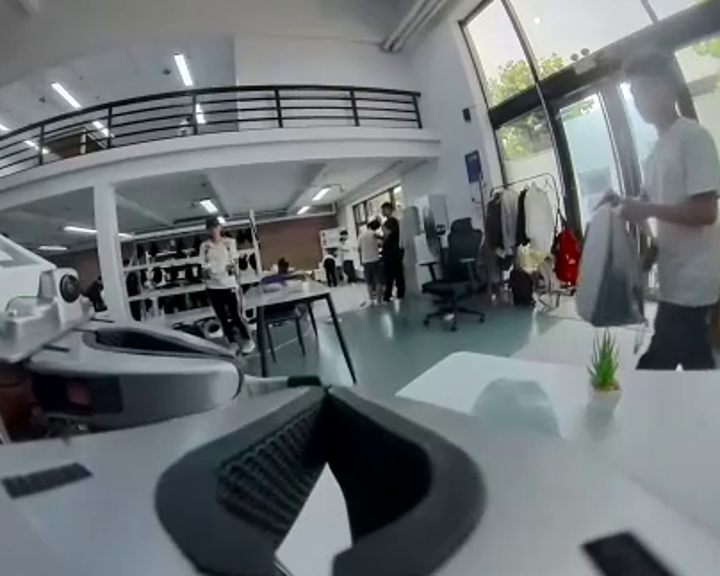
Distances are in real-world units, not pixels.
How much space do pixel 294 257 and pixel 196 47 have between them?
4421 mm

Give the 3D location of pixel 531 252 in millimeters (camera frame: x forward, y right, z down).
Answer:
(3149, 2194, -398)

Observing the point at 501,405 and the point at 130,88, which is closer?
the point at 501,405

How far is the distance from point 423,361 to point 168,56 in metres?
5.77

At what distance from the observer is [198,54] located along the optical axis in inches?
116.78

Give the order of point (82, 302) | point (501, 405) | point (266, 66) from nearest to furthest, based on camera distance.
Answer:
1. point (82, 302)
2. point (501, 405)
3. point (266, 66)

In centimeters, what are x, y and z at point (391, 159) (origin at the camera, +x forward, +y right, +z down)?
(427.6, 57.3, -217.9)

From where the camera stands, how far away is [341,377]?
85.35 inches

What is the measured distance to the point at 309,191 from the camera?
509.9 centimetres

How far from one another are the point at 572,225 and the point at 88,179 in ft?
20.68

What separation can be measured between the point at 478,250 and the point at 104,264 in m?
4.64

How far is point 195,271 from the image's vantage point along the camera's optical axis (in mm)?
3637

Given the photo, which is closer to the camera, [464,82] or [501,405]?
[501,405]

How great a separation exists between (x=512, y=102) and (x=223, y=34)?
4.52 metres

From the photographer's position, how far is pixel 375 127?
12.309ft

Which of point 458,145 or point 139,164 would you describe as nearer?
point 139,164

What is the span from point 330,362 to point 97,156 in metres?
3.94

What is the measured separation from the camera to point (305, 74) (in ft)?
11.27

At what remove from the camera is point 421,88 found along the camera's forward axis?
410.6 cm

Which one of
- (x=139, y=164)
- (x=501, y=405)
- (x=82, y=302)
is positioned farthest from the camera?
(x=139, y=164)

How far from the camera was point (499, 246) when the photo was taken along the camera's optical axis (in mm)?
3448

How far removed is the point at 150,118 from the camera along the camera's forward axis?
2706mm

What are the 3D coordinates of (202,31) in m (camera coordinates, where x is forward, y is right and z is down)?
(2.560, -2.350, -3.913)
